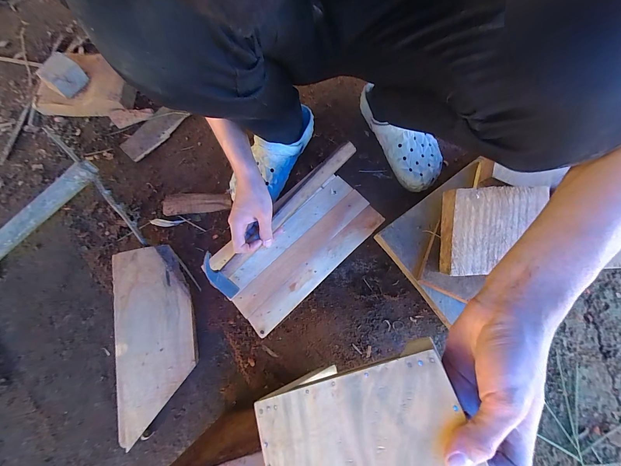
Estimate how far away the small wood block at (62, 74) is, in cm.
63.5
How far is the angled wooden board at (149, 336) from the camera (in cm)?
50.3
